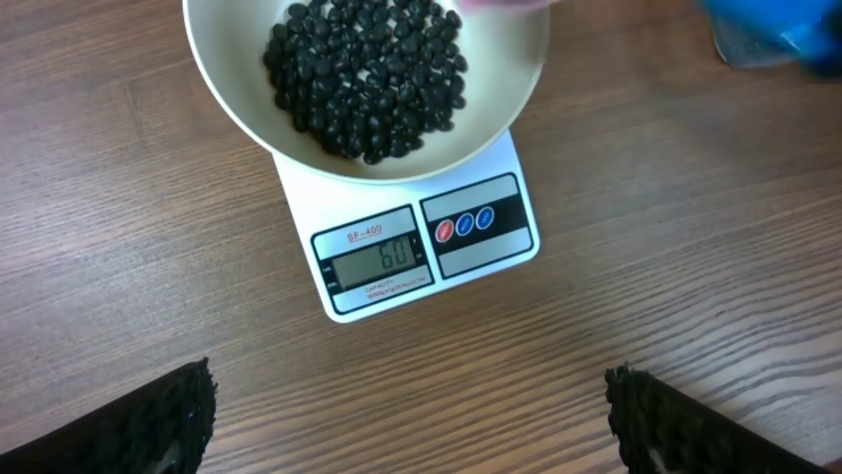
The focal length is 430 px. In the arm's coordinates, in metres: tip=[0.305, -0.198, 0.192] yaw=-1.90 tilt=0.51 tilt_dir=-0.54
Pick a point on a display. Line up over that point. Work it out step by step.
Display: at (382, 258)
Spot straight below the gripper: (388, 300)
Error right in the picture ≈ -0.004 m
Error up in the picture ≈ 0.027 m
Picture right, in the arm's axes = (cos(yaw), sin(yaw)) = (cos(-1.90), sin(-1.90)) = (-0.323, -0.946)
Picture up, in the arm's axes = (-sin(yaw), cos(yaw)) = (0.946, -0.323)
Move = error right × picture right + error up × picture up = -0.004 × (-0.323, -0.946) + 0.027 × (0.946, -0.323) = (0.027, -0.005) m
Goal = tip + move = (0.305, -0.198) + (0.027, -0.005) = (0.332, -0.203) m
Distance to move = √(0.027² + (-0.005)²) = 0.027 m
Already lined up (within 0.02 m)? 0.027 ≥ 0.02, so no
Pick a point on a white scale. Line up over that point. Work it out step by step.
White scale: at (424, 250)
Spot straight below the gripper: (388, 300)
Error right in the picture ≈ 0.023 m
Error up in the picture ≈ 0.033 m
Picture right, in the arm's axes = (cos(yaw), sin(yaw)) = (cos(-1.90), sin(-1.90)) = (-0.323, -0.946)
Picture up, in the arm's axes = (-sin(yaw), cos(yaw)) = (0.946, -0.323)
Move = error right × picture right + error up × picture up = 0.023 × (-0.323, -0.946) + 0.033 × (0.946, -0.323) = (0.024, -0.032) m
Goal = tip + move = (0.305, -0.198) + (0.024, -0.032) = (0.329, -0.230) m
Distance to move = √(0.024² + (-0.032)²) = 0.040 m
Already lined up (within 0.02 m)? 0.040 ≥ 0.02, so no
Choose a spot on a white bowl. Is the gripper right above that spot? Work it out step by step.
White bowl: at (507, 91)
Spot straight below the gripper: (388, 300)
Error right in the picture ≈ 0.059 m
Error up in the picture ≈ 0.116 m
Picture right, in the arm's axes = (cos(yaw), sin(yaw)) = (cos(-1.90), sin(-1.90)) = (-0.323, -0.946)
Picture up, in the arm's axes = (-sin(yaw), cos(yaw)) = (0.946, -0.323)
Move = error right × picture right + error up × picture up = 0.059 × (-0.323, -0.946) + 0.116 × (0.946, -0.323) = (0.091, -0.093) m
Goal = tip + move = (0.305, -0.198) + (0.091, -0.093) = (0.396, -0.291) m
Distance to move = √(0.091² + (-0.093)²) = 0.130 m
Lined up (within 0.02 m)? 0.130 ≥ 0.02, so no
